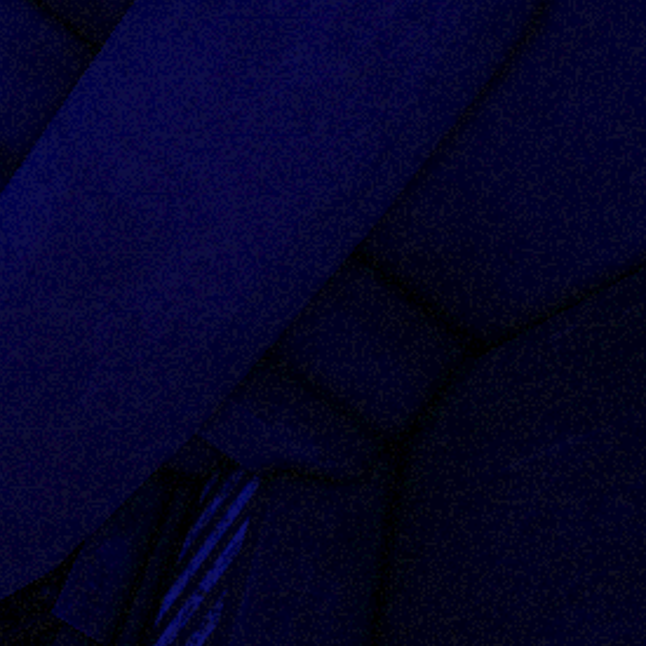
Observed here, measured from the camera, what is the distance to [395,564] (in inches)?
135

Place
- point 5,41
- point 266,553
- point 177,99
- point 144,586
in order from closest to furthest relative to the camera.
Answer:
point 177,99 < point 5,41 < point 266,553 < point 144,586

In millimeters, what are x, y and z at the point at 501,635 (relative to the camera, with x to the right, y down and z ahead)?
(569, 1052, 2790)

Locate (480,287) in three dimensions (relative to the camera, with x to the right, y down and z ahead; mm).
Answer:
(702, -182, 3762)

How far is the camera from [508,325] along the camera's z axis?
3.90 metres

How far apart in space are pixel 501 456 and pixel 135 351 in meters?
1.61

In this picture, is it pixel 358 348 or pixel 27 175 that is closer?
pixel 27 175

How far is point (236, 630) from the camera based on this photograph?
3.30 m

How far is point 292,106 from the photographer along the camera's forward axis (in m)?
2.49

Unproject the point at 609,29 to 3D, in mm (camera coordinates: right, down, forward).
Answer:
(977, -1050, 2837)

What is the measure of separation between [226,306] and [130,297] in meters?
0.34

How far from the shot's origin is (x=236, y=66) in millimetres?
2410

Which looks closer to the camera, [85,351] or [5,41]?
[85,351]

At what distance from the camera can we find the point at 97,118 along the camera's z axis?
244 cm

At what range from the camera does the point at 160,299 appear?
103 inches

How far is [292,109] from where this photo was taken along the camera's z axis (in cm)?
249

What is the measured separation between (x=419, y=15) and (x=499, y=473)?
1833 millimetres

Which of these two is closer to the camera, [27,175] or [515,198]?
[27,175]

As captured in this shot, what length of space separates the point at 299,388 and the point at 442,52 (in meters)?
1.79

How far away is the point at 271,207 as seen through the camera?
256 cm

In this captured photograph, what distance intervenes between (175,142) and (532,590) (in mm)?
1951

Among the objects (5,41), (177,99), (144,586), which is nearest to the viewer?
(177,99)

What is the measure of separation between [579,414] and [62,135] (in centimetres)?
222
